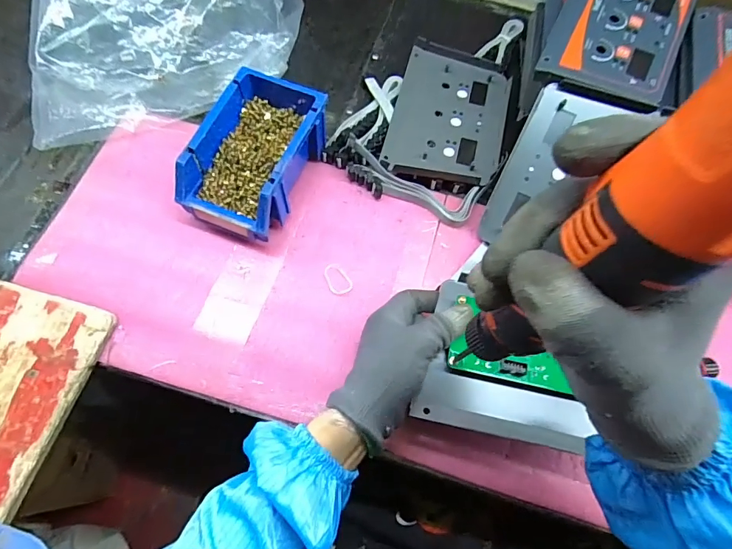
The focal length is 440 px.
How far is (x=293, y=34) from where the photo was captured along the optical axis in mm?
534

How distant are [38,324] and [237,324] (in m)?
0.180

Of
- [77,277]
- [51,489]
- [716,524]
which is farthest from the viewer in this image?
[51,489]

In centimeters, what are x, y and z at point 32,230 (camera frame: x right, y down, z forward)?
(-35.3, -4.6, 46.0)

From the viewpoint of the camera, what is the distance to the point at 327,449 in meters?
0.311

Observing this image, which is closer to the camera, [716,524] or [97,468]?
[716,524]

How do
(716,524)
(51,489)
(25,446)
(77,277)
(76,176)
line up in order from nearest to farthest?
(716,524)
(25,446)
(77,277)
(76,176)
(51,489)

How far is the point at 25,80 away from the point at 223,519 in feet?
1.859

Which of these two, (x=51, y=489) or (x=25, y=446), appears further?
(x=51, y=489)

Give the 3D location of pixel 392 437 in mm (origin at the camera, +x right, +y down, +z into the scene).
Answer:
(24, 145, 389)

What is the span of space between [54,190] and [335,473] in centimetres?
43.1

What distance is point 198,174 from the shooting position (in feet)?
1.434

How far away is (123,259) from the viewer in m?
0.441

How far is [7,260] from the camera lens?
0.447 meters

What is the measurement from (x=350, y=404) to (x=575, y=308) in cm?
21.0

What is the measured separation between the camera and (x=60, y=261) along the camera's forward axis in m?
0.436

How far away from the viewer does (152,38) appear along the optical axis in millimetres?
535

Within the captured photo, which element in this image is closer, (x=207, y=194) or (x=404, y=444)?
(x=404, y=444)

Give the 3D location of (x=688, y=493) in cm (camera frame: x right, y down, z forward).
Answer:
(14.9, 10.1, 20.2)

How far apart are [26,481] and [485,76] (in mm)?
628

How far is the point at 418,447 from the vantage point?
0.391m

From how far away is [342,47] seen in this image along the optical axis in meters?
0.587

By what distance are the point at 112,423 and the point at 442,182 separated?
72.5 cm
